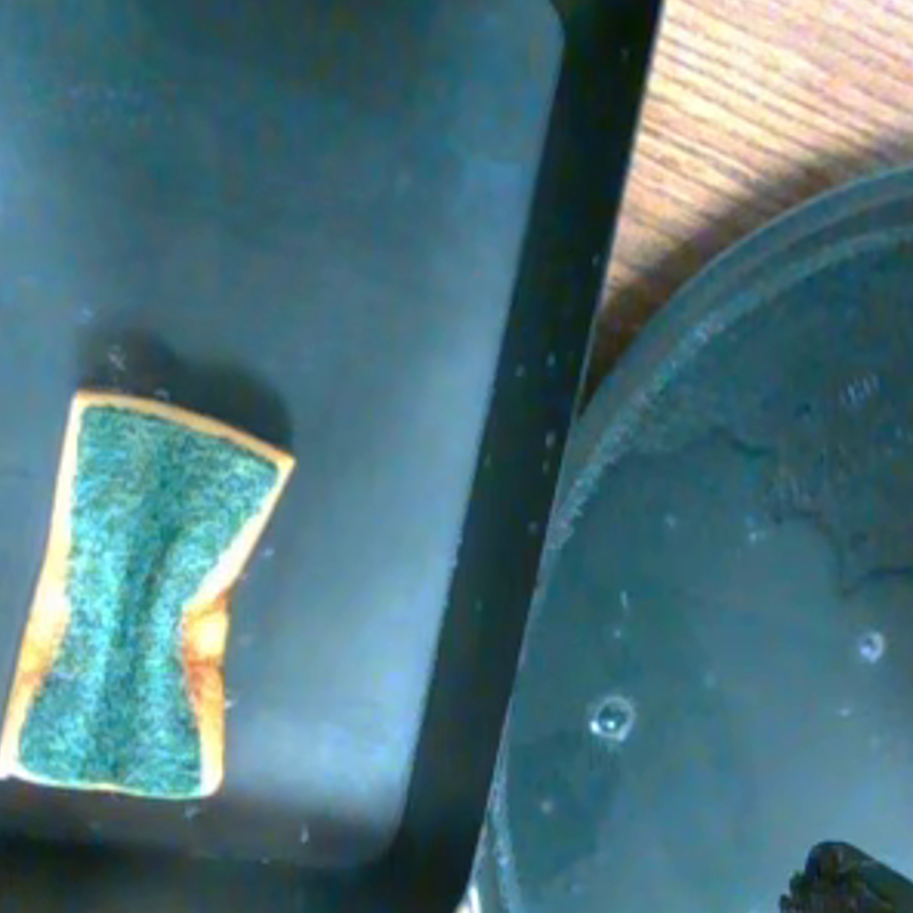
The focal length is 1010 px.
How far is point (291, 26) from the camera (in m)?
0.261
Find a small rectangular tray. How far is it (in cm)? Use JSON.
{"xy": [192, 195], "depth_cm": 25.8}
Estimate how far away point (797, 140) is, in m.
0.302
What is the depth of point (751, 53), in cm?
29.6
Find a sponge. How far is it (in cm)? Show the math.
Pixel: (137, 599)
Endpoints: (99, 790), (188, 408)
Span in pixels = √((188 − 99)² + (790 − 408)²) = 392 px
True span ≈ 9.3 cm
Depth = focal length × true span / span in pixels = 1010 × 9.3 / 392 = 24.0 cm
